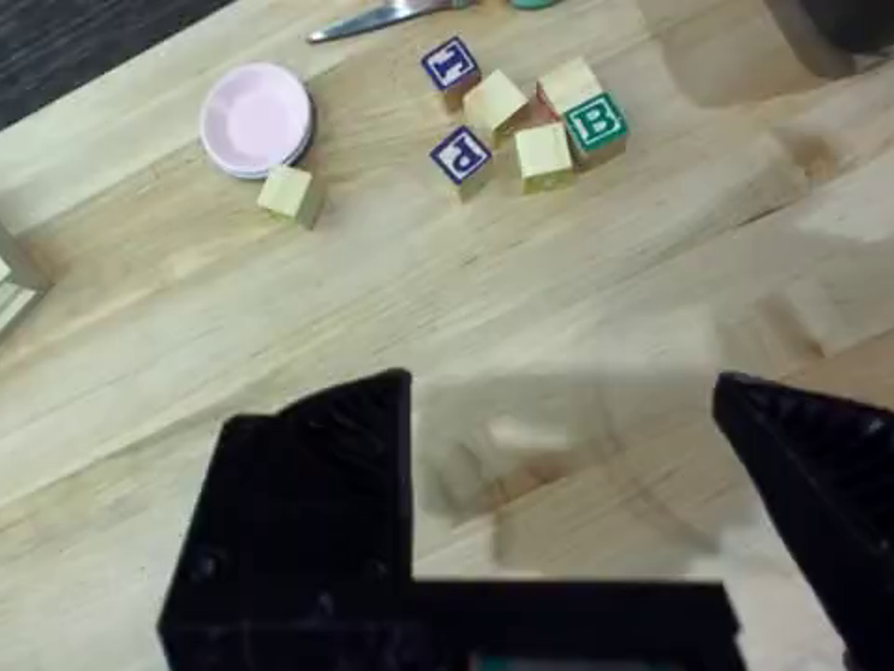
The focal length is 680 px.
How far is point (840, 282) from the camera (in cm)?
39.6
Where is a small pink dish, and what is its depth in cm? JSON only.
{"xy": [257, 118], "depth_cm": 47.8}
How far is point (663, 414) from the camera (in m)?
0.40
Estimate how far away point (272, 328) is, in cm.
45.7
